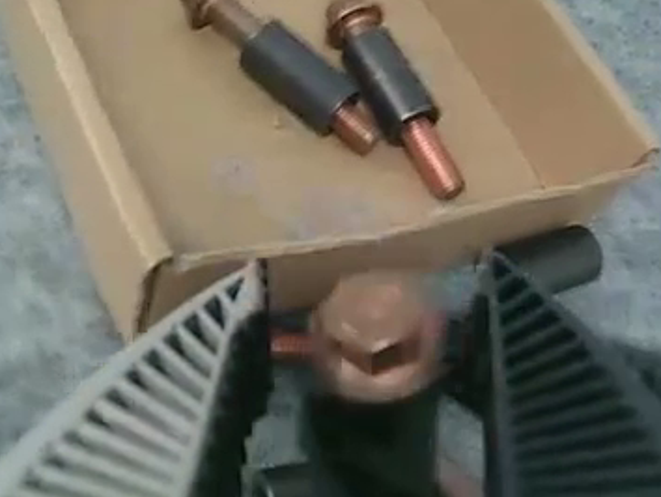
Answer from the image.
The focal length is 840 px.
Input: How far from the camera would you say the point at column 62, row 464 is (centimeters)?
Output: ~9.0 centimeters
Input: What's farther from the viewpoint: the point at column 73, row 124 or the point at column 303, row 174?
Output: the point at column 303, row 174
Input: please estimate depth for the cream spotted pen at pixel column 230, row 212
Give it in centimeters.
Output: not in the image
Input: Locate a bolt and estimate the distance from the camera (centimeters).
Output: column 376, row 344, 12.2 centimeters
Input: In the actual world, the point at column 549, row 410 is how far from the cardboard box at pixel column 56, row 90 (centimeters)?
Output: ~13.1 centimeters
